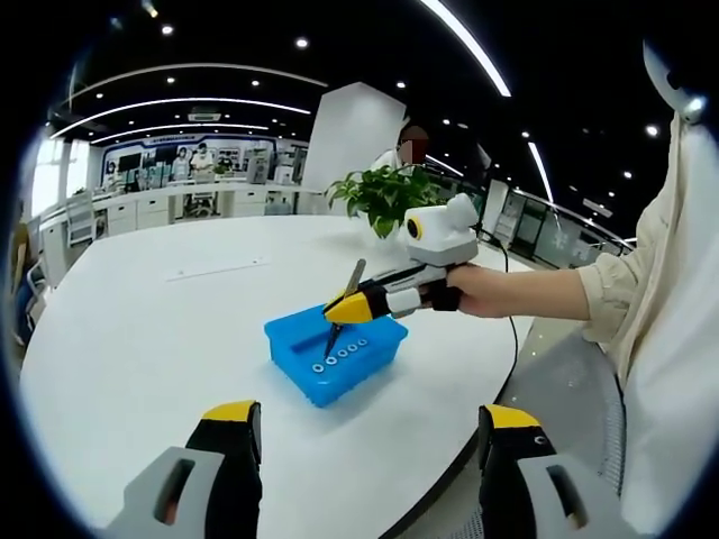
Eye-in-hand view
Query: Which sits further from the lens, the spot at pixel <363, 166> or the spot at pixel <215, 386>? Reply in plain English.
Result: I think the spot at pixel <363, 166>.
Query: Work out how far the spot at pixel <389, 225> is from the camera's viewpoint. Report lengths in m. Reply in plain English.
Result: That's 0.751 meters.
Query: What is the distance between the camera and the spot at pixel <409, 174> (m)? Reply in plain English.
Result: The depth is 0.750 meters.
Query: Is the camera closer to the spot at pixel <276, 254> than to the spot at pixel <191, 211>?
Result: Yep
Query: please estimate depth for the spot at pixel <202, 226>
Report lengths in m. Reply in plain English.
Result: I'd say 0.750 meters.
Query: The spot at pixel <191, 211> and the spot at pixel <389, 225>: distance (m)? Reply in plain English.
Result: About 4.232 meters, straight-line.
